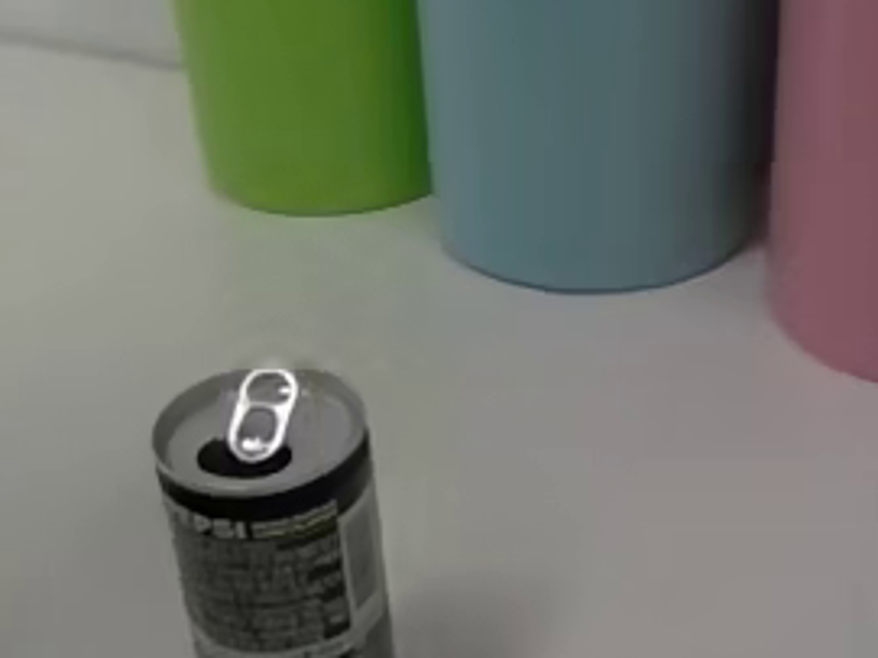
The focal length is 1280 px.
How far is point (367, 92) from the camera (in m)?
0.60
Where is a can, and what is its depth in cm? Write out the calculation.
Pixel: (273, 581)
Edges: (182, 589), (385, 565)
Size in the image = sqrt((385 - 182)^2 + (589 - 565)^2) = 204 px
Physical size: about 5.1 cm
Distance = focal length * physical size / size in the image = 1280 * 5.1 / 204 = 32.0 cm
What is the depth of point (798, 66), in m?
0.46
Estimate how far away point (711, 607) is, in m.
0.38
